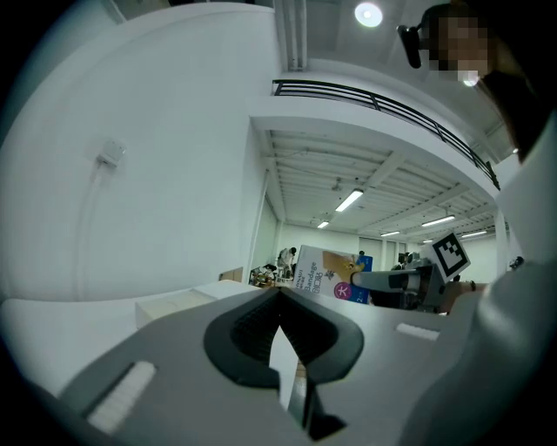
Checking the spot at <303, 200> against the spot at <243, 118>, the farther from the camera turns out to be the spot at <303, 200>.
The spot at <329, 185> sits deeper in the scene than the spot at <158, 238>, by 239 cm.
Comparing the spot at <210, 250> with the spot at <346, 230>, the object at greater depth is the spot at <346, 230>.
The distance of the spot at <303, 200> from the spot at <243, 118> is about 315 cm.
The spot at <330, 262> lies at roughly 22 cm from the camera.
